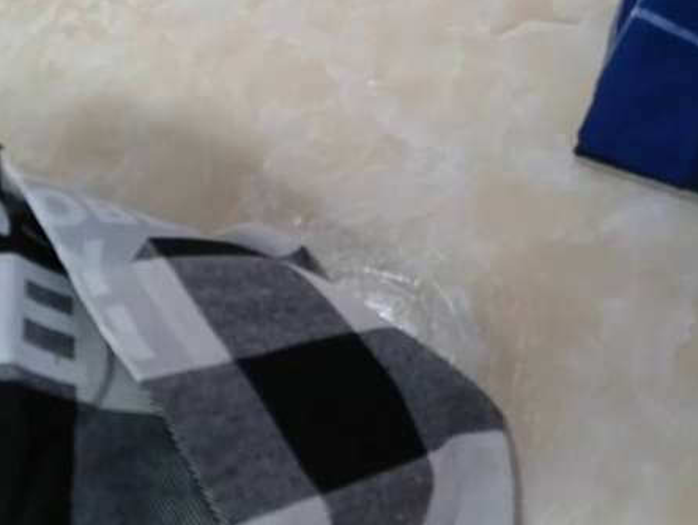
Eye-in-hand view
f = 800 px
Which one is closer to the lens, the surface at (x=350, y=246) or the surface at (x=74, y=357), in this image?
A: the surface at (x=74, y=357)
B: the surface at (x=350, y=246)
A: the surface at (x=74, y=357)
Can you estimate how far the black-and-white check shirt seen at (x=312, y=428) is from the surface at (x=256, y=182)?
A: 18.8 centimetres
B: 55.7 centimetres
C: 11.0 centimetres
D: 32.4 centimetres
C: 11.0 centimetres
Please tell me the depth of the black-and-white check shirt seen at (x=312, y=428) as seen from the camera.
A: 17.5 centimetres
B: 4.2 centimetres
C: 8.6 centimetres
A: 17.5 centimetres
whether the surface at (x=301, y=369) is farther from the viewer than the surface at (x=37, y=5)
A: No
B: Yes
A: No
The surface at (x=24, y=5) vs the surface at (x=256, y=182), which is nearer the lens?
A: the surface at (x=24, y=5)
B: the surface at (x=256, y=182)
B: the surface at (x=256, y=182)
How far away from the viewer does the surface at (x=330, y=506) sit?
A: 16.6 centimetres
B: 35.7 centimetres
A: 16.6 centimetres
